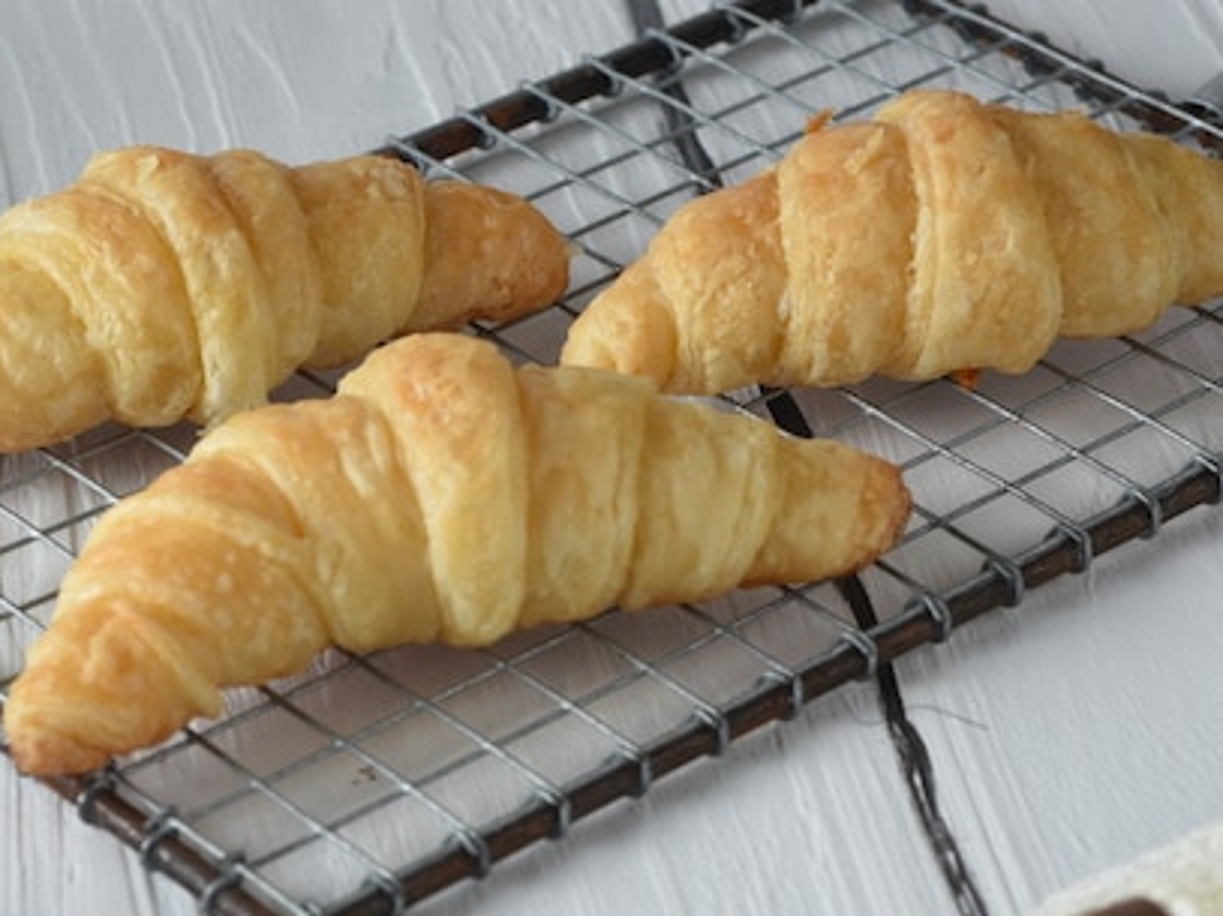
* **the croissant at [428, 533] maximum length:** 13.0 cm
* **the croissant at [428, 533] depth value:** 62.6 cm
